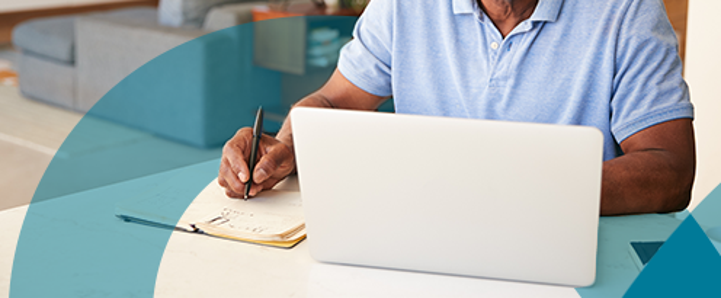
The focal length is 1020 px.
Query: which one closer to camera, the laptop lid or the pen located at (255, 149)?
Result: the laptop lid
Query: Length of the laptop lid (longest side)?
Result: 0.30 m
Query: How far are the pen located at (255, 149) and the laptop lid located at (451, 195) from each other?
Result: 0.37 m
